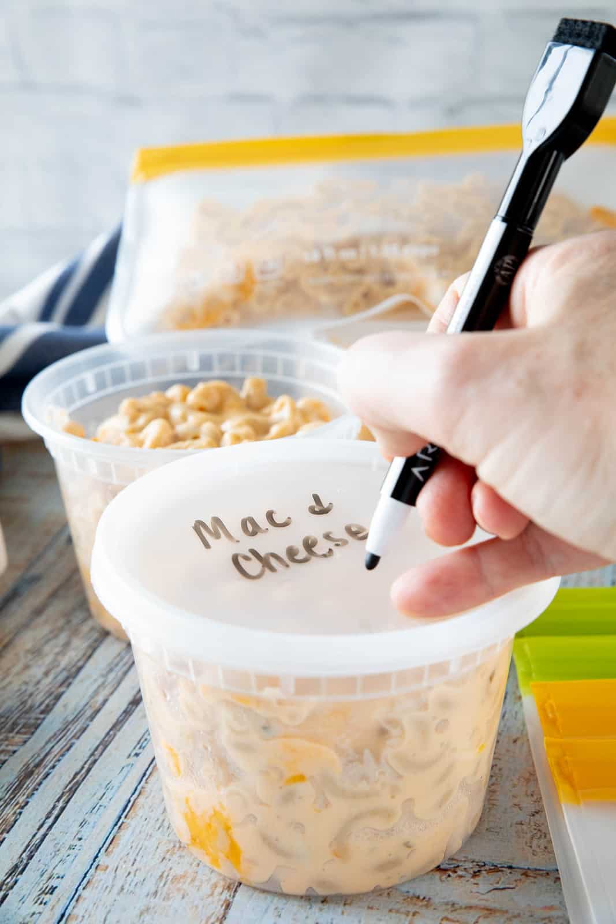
1. What depth does the camera see the spot at pixel (457,209) at?
A: 7 centimeters B: 28 centimeters C: 55 centimeters D: 14 centimeters
C: 55 centimeters
2. What depth does the camera see the second plastic container at pixel (138,377) at?
A: 36 centimeters B: 52 centimeters
B: 52 centimeters
3. What depth does the camera see the plastic container at pixel (303,668) at?
A: 201 centimeters B: 31 centimeters C: 108 centimeters D: 58 centimeters
B: 31 centimeters
